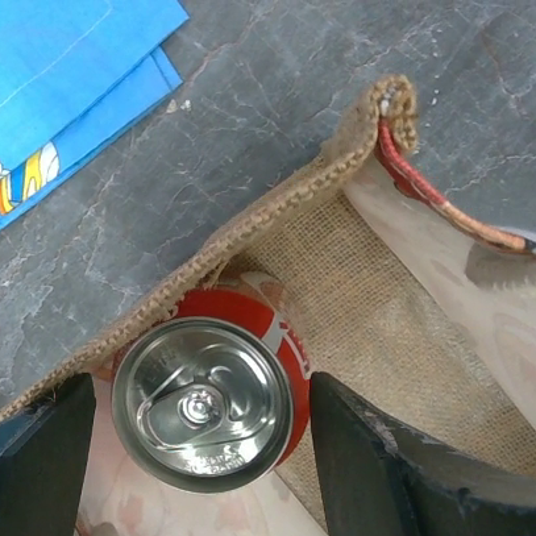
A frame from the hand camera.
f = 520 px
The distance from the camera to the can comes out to 14.0cm.
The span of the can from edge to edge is 5.8cm.
